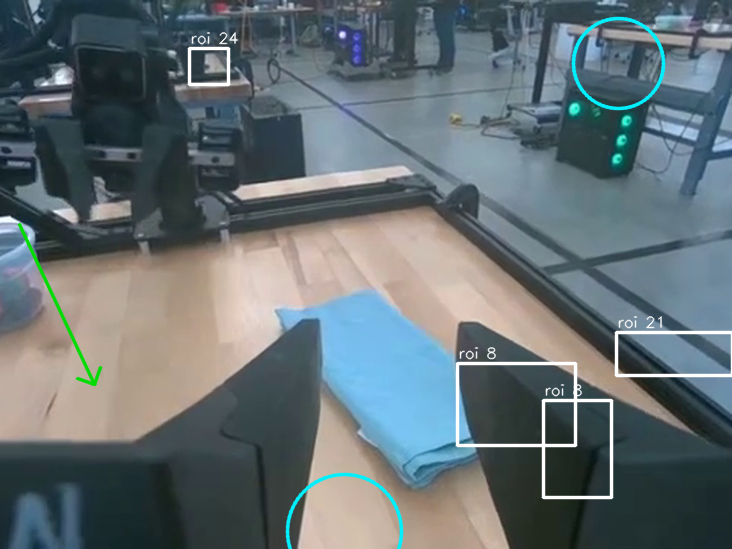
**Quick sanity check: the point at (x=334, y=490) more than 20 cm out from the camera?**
Yes.

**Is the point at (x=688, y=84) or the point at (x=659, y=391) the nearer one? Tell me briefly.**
The point at (x=659, y=391), I think.

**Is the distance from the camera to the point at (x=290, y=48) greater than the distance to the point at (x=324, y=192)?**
Yes.

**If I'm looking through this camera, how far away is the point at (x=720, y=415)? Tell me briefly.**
Estimated at 37.2 cm.

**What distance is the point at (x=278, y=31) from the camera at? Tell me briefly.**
548.7 cm from the camera.

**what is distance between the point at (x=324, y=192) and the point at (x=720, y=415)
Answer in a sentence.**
It comes to 55.5 cm.

